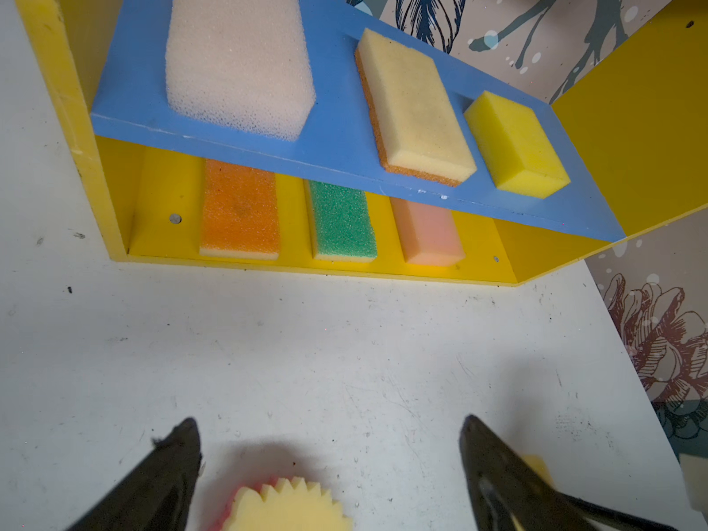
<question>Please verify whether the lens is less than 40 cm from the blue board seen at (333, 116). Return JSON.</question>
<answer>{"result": true}</answer>
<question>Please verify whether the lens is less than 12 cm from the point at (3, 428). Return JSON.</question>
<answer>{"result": false}</answer>
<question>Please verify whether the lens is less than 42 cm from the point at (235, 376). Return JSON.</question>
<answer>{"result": true}</answer>
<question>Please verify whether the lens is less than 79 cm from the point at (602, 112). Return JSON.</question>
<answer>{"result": true}</answer>
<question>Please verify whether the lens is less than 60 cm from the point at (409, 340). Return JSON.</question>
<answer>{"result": true}</answer>
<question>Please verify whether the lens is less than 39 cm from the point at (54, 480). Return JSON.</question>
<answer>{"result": true}</answer>
